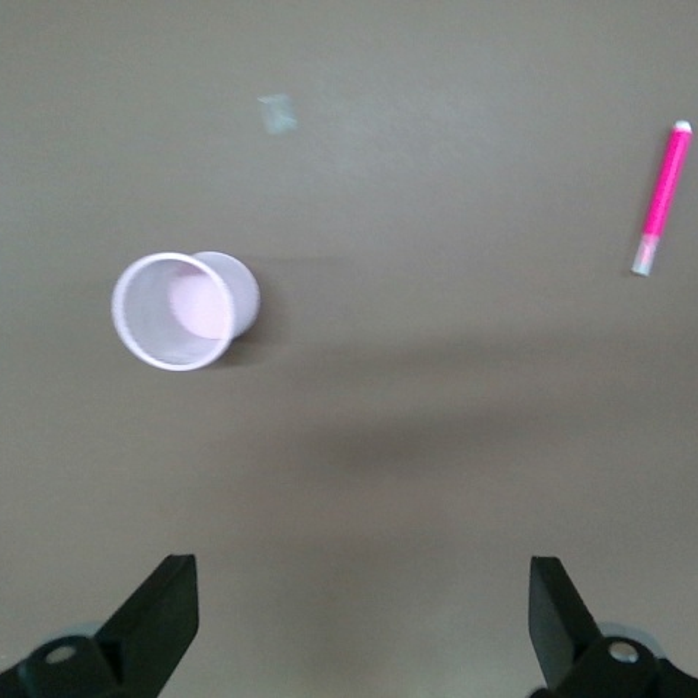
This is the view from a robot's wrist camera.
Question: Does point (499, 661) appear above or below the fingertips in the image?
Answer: below

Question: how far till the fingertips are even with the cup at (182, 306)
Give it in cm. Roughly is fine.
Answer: 34 centimetres

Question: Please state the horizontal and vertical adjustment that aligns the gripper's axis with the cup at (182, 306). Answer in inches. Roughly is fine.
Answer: 7 inches left / 3 inches up

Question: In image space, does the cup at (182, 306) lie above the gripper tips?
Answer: yes

